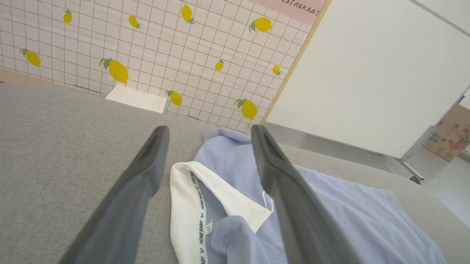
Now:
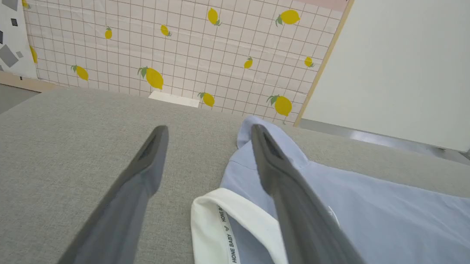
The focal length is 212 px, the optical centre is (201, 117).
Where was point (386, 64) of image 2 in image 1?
[342, 77]
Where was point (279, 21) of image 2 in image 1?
[252, 27]
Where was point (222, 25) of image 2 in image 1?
[196, 24]
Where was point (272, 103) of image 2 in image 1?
[239, 106]
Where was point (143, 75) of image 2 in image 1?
[106, 67]
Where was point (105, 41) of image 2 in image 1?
[63, 25]
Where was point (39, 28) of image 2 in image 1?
out of view
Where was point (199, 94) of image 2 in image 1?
[167, 92]
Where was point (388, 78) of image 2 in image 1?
[343, 90]
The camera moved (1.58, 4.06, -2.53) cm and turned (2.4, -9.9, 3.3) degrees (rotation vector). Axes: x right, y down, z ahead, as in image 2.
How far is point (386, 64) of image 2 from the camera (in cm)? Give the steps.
Match in image 1: (342, 77)
Lens distortion: too large to triangulate
Estimated depth ≈ 98.8 cm
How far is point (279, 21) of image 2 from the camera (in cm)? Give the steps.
Match in image 1: (252, 27)
Lens distortion: small
With the camera's turn undone = (252, 27) rotated by (-2.4, 9.9, -3.3) degrees = (286, 29)
Shift in y = 29 - 21 = 8 px, too small to triangulate
Estimated depth ≈ 80.1 cm
